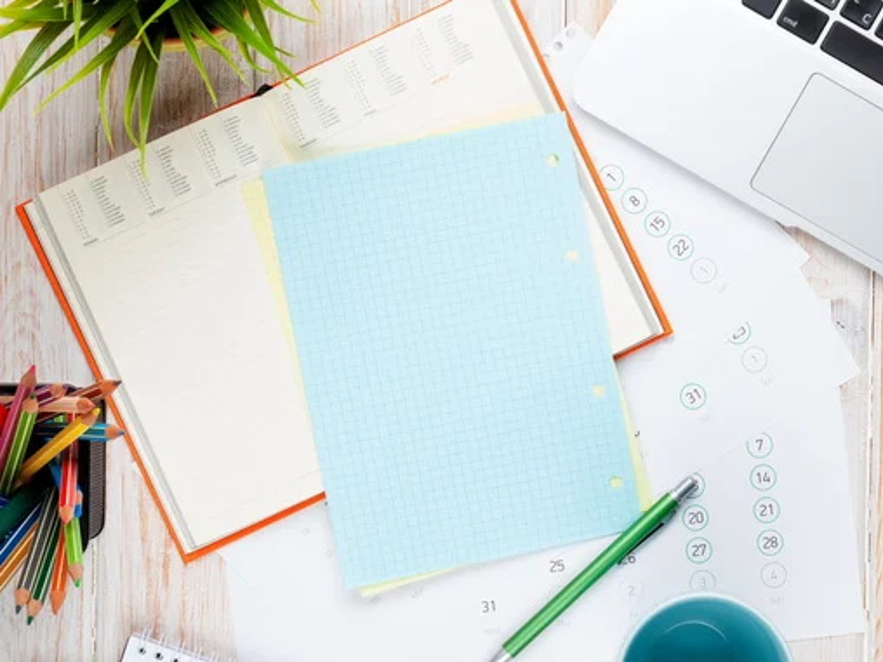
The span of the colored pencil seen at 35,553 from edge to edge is 0.006 metres.
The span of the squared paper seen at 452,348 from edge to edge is 0.147 metres.
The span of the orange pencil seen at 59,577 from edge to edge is 0.008 metres.
